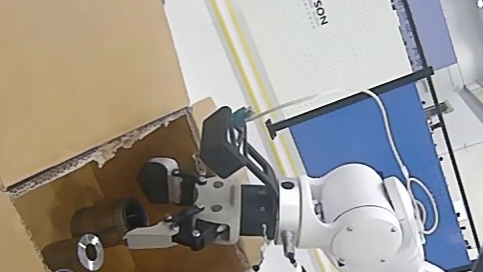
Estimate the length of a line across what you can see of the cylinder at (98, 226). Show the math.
Actual span: about 8.6 cm
Opposite edges: (71, 233), (146, 215)
Apparent span = sqrt((146 - 71)^2 + (233 - 215)^2) = 77 px
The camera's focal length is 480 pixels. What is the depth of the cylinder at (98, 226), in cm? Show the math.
Distance from the camera = focal length * actual span / apparent span = 480 * 8.6 / 77 = 53.6 cm
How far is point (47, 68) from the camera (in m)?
0.306
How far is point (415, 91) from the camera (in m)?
2.937
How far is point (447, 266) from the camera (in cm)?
347.9
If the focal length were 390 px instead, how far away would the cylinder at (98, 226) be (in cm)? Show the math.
Distance from the camera = focal length * actual span / apparent span = 390 * 8.6 / 77 = 43.6 cm
